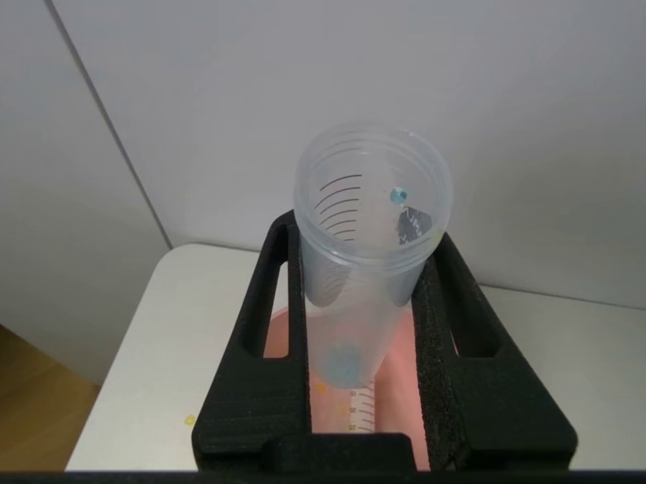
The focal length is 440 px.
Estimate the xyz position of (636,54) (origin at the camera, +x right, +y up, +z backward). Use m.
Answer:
(0.132, 0.079, -0.182)

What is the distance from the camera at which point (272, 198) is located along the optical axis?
30.4 cm

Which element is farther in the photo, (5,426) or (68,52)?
(5,426)

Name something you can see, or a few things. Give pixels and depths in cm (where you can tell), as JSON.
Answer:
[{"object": "bowl", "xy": [403, 382], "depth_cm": 28.1}, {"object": "clear graduated tube", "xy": [354, 412]}]

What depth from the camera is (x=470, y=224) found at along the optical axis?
0.30 meters

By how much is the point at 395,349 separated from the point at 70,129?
24.9 centimetres

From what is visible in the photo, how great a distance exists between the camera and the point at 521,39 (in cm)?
18.4

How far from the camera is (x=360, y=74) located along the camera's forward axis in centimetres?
21.0

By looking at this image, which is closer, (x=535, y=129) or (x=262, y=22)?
(x=262, y=22)

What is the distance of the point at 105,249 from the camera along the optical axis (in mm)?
406

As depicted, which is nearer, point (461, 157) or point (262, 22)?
point (262, 22)

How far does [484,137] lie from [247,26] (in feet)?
0.43

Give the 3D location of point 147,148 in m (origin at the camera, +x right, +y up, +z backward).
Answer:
(-0.113, 0.060, -0.275)

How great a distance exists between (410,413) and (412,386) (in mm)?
17

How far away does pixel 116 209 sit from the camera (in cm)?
34.0

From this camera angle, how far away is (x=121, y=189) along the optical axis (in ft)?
1.04

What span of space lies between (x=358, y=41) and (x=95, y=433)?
0.30m

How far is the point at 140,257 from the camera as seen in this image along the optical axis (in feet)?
1.34
